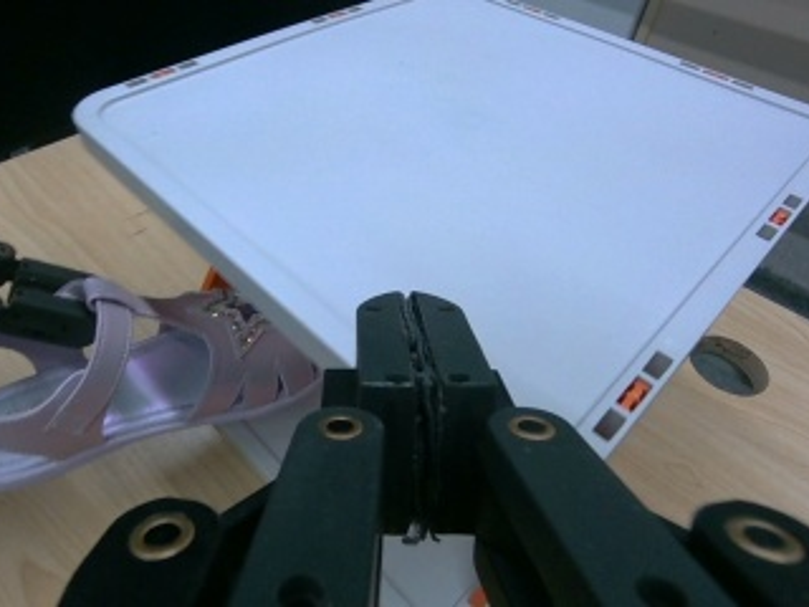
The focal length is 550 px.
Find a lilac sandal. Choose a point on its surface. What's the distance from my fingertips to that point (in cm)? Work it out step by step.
Where the fingertips would meet: at (401, 335), depth ≈ 11.2 cm
Lilac sandal: at (218, 370), depth ≈ 25.2 cm
Ahead = object depth - fingertip depth = 25.2 - 11.2 = 14.0 cm
Right of the fingertips ≈ -7.3 cm
Down from the fingertips ≈ 2.4 cm
Distance = √(ahead² + right² + down²) = √(14.0² + (-7.3)² + 2.4²) = 16.0 cm
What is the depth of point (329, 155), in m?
0.215
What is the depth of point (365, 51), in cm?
27.7
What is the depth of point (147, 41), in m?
0.890
